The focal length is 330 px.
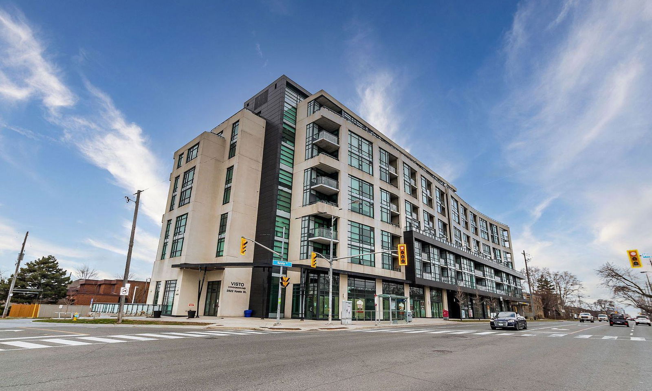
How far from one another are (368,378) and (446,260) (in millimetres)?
53308

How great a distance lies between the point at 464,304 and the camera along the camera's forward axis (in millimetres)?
60000

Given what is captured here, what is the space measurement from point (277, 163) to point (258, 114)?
1123cm

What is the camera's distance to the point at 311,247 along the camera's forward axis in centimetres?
3691

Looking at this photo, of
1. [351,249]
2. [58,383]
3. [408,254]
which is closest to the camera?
[58,383]

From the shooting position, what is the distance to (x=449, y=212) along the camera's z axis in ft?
212

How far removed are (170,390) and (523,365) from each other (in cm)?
883

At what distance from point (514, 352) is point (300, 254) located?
27187 millimetres

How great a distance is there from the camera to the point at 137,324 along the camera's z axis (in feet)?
77.5

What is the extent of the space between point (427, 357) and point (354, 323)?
23362 millimetres

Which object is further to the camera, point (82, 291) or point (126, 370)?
point (82, 291)

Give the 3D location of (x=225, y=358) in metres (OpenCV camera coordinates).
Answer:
(-2.76, 4.49, 9.05)

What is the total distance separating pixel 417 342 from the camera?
14266 mm

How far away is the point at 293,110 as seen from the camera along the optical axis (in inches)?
1801

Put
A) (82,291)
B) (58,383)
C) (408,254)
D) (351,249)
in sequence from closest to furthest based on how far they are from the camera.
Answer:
(58,383) < (351,249) < (408,254) < (82,291)

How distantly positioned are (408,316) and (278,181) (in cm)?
2139

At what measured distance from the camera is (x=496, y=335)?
19.2 m

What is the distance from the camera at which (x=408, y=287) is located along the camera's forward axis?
4650cm

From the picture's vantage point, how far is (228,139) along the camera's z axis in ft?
145

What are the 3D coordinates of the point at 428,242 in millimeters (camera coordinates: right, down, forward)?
(15892, 7269, 50656)

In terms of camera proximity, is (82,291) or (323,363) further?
(82,291)

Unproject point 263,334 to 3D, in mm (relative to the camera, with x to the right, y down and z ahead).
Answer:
(-3413, 7523, 17781)
